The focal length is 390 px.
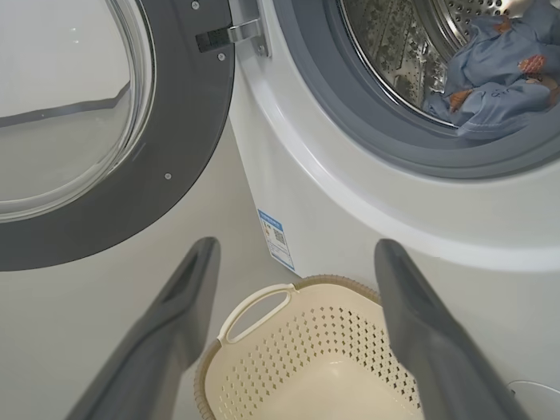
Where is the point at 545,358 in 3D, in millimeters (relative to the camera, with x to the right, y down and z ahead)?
(217, 122, 322)

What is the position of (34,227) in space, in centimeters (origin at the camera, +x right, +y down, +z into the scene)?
(-26.4, 1.8, 41.6)

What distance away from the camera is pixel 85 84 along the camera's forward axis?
1.196 feet

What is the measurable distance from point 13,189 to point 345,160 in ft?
1.124

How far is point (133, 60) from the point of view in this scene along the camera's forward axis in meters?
0.369

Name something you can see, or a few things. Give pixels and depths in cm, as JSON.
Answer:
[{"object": "clothes", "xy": [506, 92], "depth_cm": 31.2}, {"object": "basket", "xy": [303, 394], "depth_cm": 50.7}]

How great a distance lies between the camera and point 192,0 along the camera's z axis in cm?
36.8

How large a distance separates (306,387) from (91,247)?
0.318 metres

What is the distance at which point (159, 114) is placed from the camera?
403mm

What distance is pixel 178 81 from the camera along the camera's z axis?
0.396 meters

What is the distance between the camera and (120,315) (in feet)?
2.133

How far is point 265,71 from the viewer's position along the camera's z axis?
0.447m

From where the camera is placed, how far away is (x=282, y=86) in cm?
44.0

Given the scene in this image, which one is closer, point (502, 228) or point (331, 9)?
point (502, 228)

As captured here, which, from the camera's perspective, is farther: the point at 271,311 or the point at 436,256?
the point at 271,311

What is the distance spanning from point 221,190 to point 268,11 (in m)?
0.545

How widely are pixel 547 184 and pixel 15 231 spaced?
1.605 ft

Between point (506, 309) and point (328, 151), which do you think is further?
point (328, 151)
